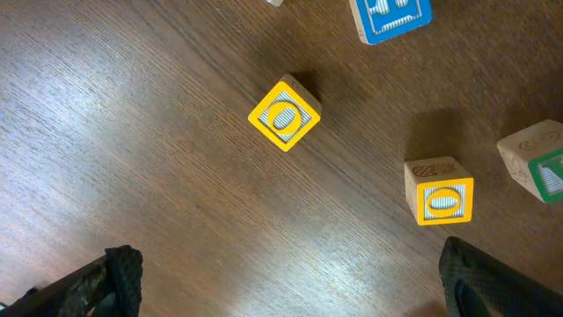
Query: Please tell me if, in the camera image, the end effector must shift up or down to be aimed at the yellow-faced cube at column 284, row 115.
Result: up
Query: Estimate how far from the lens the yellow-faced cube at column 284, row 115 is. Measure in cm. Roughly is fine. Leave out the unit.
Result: 16
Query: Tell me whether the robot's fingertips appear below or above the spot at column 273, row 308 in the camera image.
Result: above
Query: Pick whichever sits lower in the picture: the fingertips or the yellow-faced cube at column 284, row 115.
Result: the fingertips
